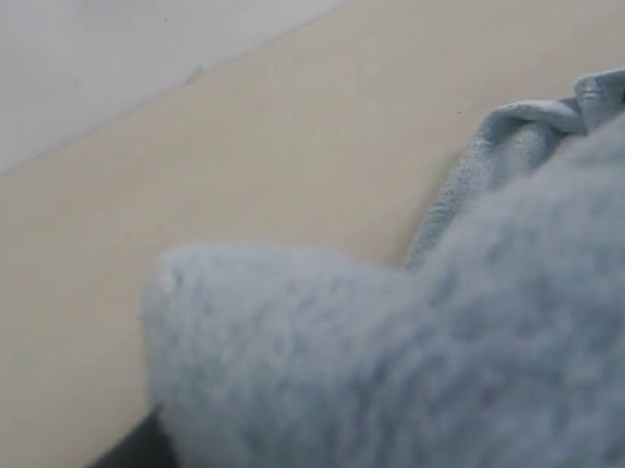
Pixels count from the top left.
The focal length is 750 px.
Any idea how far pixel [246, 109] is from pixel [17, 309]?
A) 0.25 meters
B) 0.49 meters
A) 0.25 meters
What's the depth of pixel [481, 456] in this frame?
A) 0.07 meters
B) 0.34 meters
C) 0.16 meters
A) 0.07 meters
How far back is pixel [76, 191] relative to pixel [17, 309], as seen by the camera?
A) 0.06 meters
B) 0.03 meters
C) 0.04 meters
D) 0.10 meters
D) 0.10 meters
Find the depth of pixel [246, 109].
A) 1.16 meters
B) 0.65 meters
B) 0.65 meters
